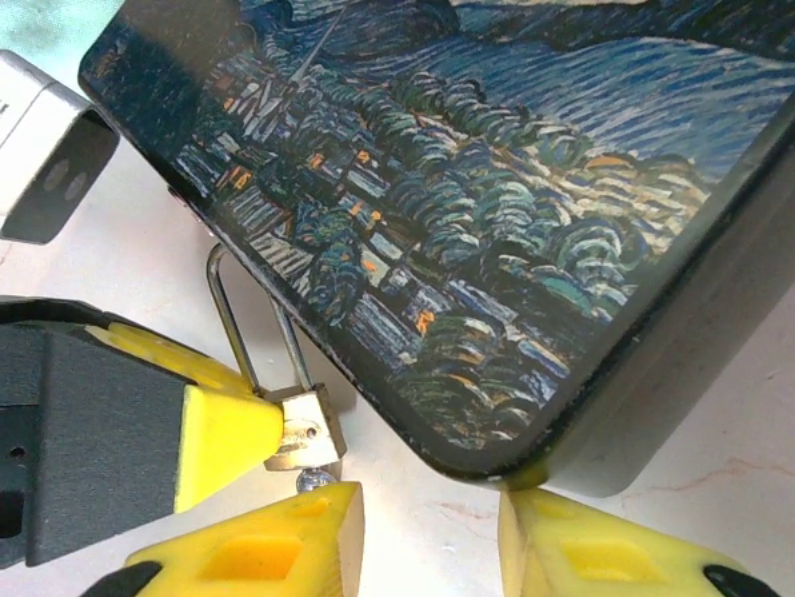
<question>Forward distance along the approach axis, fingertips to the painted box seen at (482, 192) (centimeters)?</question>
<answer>1.7 centimeters</answer>
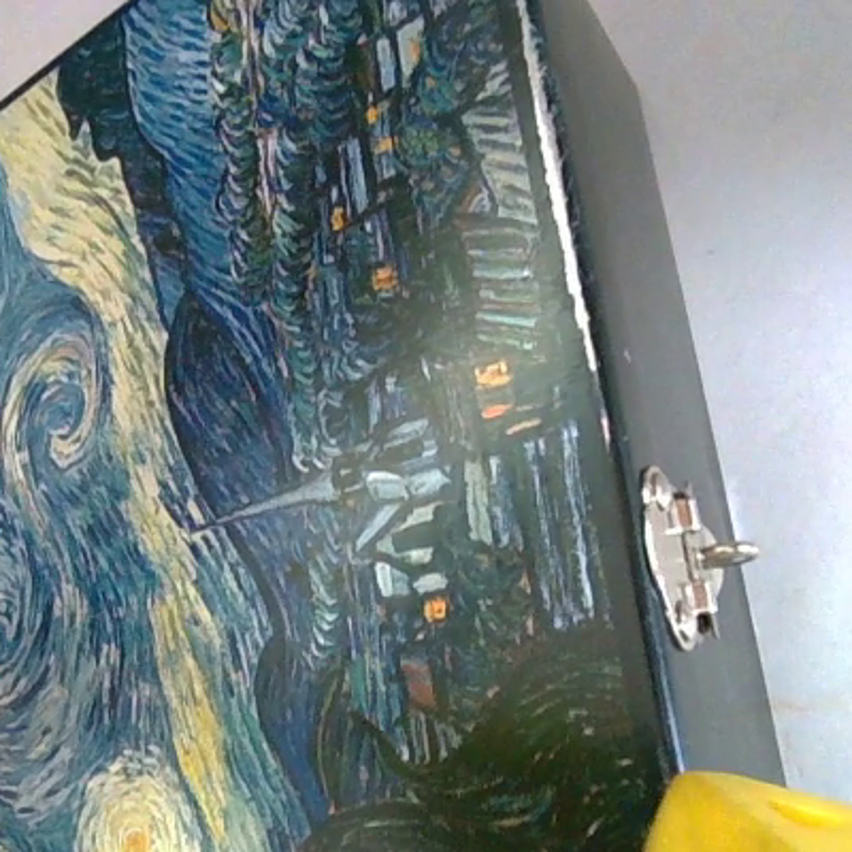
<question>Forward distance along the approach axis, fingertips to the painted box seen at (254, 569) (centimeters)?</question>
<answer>4.4 centimeters</answer>
